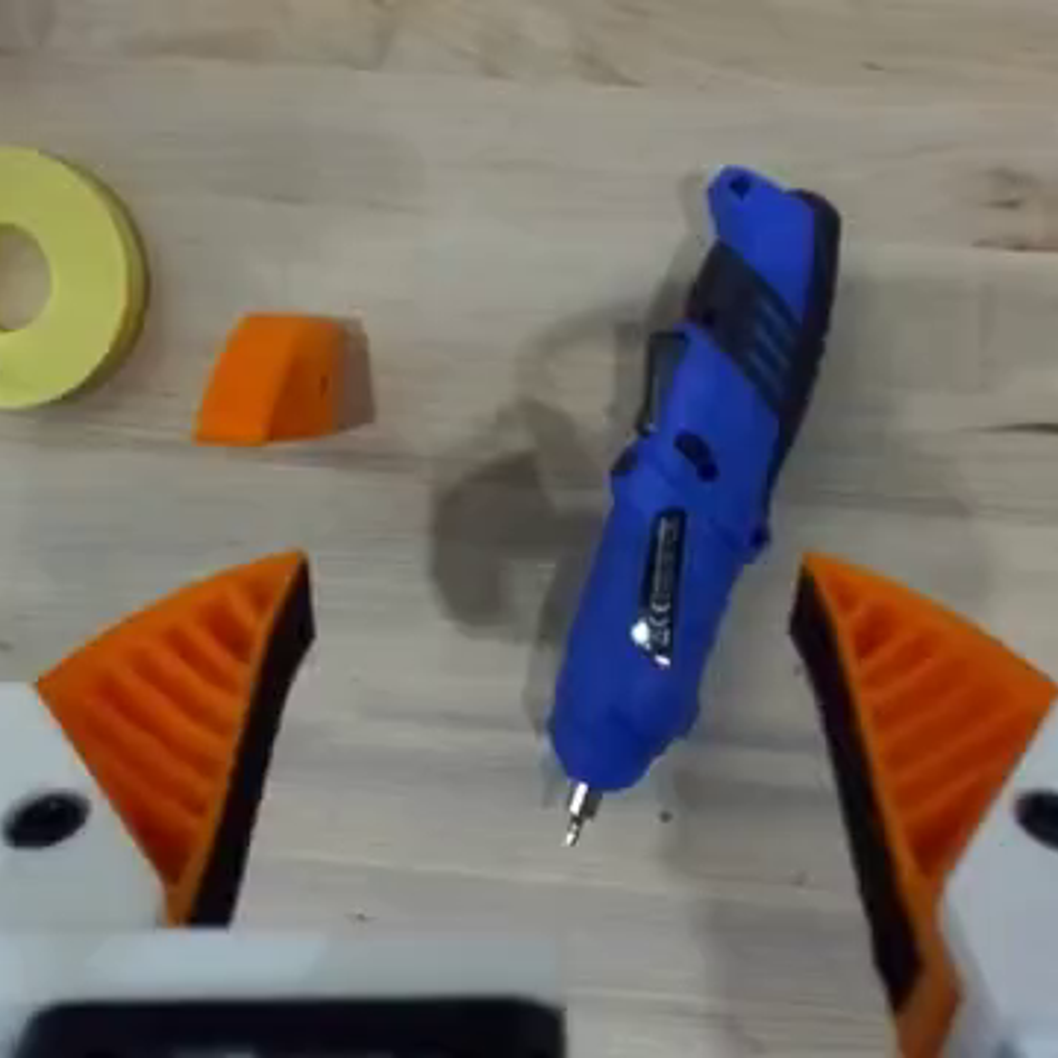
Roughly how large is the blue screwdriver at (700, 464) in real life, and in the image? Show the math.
Physical size ≈ 22.6 cm
Opposite edges: (587, 825), (787, 188)
Size in pixels = sqrt((787 - 587)^2 + (825 - 188)^2) = 668 px
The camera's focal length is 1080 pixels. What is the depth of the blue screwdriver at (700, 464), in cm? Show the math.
Depth = focal length * physical size / size in pixels = 1080 * 22.6 / 668 = 36.5 cm
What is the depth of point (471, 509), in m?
0.385
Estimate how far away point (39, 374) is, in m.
0.371
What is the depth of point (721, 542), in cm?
34.2
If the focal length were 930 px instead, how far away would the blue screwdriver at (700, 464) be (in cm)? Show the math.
Depth = focal length * physical size / size in pixels = 930 * 22.6 / 668 = 31.5 cm
